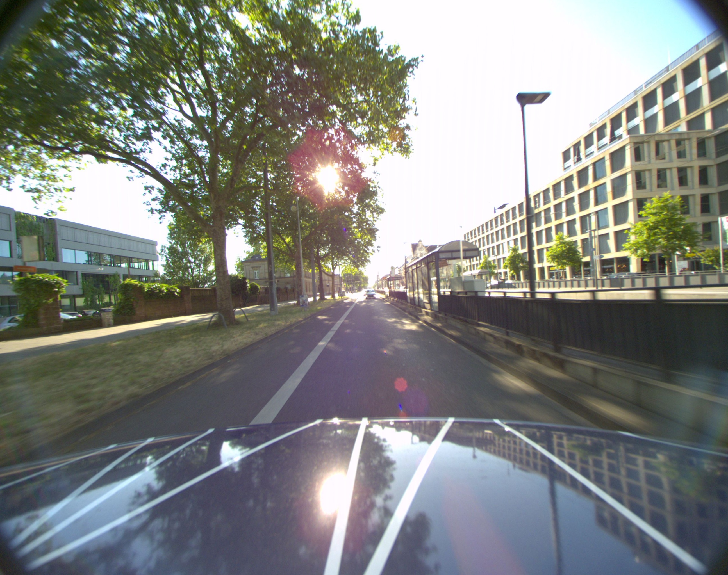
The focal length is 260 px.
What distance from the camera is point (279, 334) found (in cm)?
923

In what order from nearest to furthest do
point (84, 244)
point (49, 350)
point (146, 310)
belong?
point (49, 350) → point (146, 310) → point (84, 244)

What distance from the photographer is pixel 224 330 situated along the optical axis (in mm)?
10680

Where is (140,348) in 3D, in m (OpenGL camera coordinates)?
(-7.14, -1.85, -8.10)

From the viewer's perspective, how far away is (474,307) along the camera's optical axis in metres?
6.95

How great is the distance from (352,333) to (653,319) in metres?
7.67

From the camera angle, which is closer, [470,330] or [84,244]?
[470,330]

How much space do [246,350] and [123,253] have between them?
2592 inches

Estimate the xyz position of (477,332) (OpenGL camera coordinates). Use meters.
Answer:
(2.93, -1.09, -6.66)

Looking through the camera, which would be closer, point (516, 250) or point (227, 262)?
point (227, 262)

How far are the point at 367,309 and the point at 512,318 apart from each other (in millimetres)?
14599

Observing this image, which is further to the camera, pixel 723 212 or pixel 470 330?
pixel 723 212

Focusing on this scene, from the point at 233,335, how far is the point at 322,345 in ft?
13.9

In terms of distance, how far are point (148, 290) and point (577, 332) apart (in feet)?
75.8

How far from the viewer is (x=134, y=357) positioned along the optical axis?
6.92m

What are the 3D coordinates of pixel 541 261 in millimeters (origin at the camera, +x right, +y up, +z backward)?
(36081, 5976, -52449)

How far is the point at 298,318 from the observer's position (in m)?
14.2

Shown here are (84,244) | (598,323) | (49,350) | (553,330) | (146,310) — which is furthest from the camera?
(84,244)

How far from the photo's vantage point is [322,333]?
9.79 meters

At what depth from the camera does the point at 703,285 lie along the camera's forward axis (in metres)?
13.7

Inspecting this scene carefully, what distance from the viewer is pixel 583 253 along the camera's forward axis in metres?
42.2

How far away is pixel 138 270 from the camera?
55.8 metres

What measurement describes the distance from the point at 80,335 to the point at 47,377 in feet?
33.6
